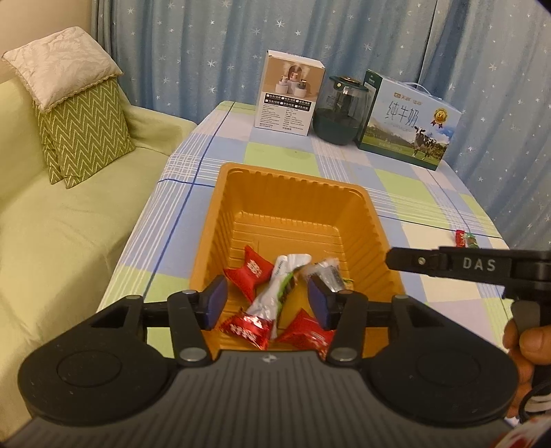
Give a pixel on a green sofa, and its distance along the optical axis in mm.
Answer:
[69,220], 683 mm

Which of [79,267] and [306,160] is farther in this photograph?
[79,267]

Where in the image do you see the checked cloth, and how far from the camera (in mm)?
(344,161), 553 mm

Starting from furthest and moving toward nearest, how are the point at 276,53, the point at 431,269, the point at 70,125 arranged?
the point at 70,125 > the point at 276,53 > the point at 431,269

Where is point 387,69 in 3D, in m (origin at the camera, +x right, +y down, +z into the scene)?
(0.373, -0.468, 0.649)

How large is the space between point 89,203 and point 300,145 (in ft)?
2.452

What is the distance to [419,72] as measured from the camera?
2.004 feet

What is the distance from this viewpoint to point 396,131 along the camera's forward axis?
23.09 inches

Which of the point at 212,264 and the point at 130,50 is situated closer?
the point at 212,264

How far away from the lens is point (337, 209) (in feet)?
1.218

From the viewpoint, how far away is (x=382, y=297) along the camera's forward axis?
25.3 centimetres

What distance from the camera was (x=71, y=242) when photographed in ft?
2.072

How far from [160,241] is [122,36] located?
122.8 cm

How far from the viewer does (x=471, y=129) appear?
67.6cm

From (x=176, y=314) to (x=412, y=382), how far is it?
76mm

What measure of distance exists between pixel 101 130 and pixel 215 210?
0.912 metres

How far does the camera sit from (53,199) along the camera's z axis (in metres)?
0.724

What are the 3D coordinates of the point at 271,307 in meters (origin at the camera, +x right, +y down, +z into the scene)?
(0.002, 0.087, 0.240)

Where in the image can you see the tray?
[237,206]

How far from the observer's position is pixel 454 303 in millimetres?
309
